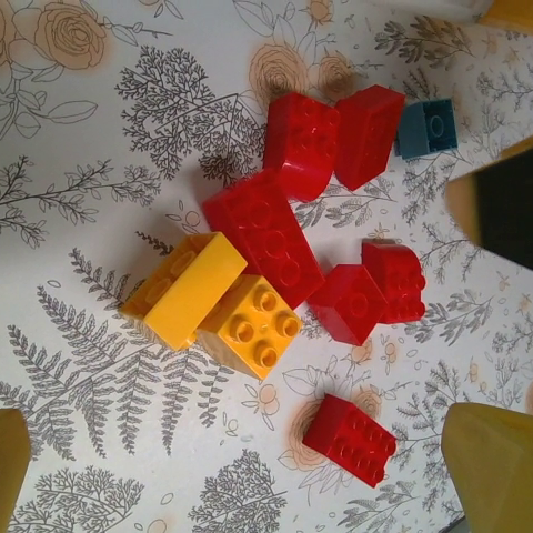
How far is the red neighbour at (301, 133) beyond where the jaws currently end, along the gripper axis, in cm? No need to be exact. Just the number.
15

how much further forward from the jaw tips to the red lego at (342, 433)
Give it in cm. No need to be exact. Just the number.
10

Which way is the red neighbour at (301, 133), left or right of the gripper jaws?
right

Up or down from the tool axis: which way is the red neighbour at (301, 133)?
up

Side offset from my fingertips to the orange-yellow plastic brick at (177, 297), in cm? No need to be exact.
left by 2

